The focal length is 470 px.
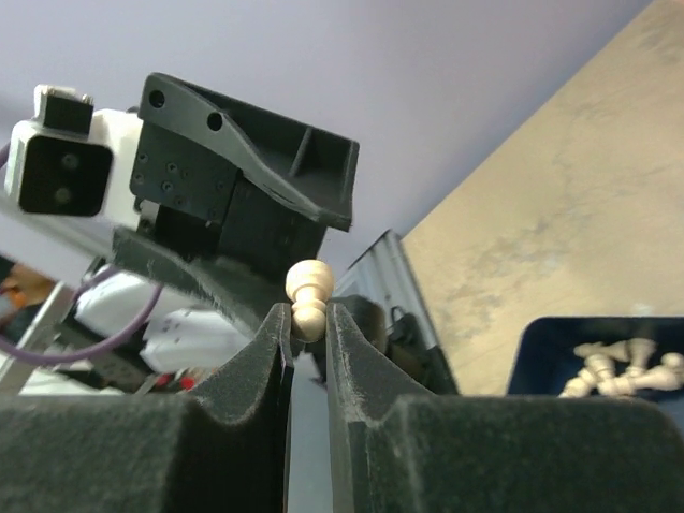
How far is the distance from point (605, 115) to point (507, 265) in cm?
20.1

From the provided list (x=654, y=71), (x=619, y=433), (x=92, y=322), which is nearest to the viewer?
(x=619, y=433)

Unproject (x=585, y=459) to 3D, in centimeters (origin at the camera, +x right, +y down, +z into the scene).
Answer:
(1.6, 1.4, 3.2)

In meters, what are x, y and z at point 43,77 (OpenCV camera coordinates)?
(-0.391, -0.234, 0.586)

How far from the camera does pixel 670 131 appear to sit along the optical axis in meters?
0.463

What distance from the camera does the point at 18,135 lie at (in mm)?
207

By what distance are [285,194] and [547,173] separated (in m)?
0.482

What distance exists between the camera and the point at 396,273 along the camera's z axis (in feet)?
2.260

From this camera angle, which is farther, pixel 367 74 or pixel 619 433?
pixel 367 74

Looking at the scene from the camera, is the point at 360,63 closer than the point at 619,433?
No

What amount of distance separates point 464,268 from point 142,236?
44.4cm

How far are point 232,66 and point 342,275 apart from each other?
37.9 cm

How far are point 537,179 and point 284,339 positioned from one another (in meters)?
0.536

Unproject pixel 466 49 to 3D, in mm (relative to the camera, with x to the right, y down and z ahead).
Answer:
(160, -267, 615)

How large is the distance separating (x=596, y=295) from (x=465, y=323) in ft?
0.472

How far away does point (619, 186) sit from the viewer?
0.476 m

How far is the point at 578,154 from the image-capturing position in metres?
0.542

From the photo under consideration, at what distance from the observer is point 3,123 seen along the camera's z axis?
61.8 centimetres

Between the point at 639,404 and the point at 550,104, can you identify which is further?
the point at 550,104

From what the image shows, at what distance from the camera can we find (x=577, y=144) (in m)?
0.552

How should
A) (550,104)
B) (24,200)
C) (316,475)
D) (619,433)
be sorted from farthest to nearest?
1. (550,104)
2. (316,475)
3. (24,200)
4. (619,433)

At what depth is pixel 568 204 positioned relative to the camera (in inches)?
20.21

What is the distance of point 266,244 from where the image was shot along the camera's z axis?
0.236 metres
